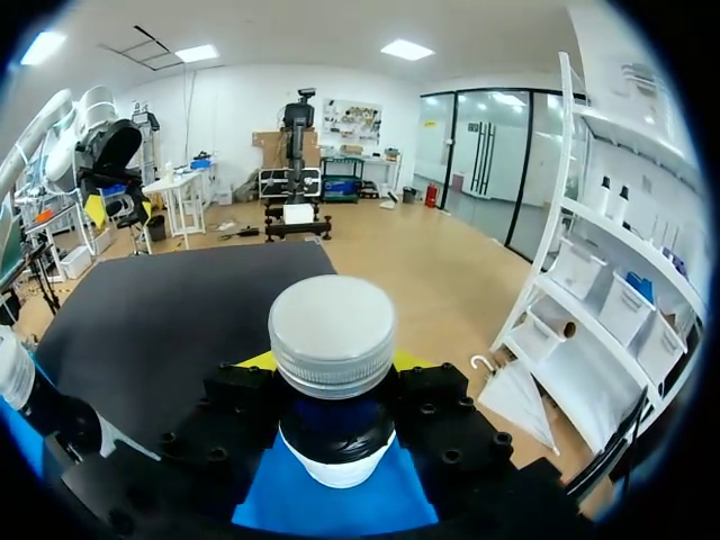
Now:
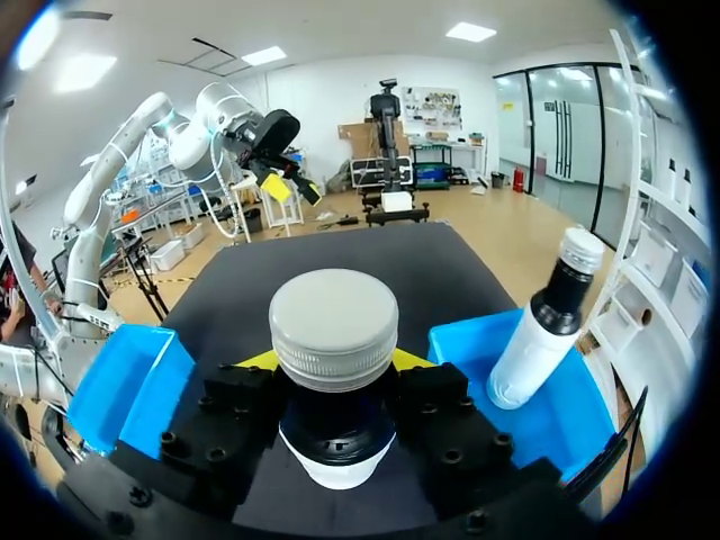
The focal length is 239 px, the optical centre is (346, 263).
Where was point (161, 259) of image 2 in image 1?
[69, 266]
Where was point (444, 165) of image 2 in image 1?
[355, 179]
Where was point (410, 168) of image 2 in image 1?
[318, 180]
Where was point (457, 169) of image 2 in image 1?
[368, 183]
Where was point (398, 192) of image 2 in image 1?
[301, 204]
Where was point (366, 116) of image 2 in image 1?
[279, 125]
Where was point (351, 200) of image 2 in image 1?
[255, 211]
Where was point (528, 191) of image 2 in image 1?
[440, 207]
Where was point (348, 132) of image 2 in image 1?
[262, 139]
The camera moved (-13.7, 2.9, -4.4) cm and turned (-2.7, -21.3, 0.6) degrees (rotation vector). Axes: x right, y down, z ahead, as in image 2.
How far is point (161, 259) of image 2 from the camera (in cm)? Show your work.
Same point in image 1: (69, 266)
Lens distortion: too large to triangulate
Depth by eye: about 214.4 cm
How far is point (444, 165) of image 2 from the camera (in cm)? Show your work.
Same point in image 1: (355, 179)
Lens distortion: too large to triangulate
Depth by eye: about 355.4 cm
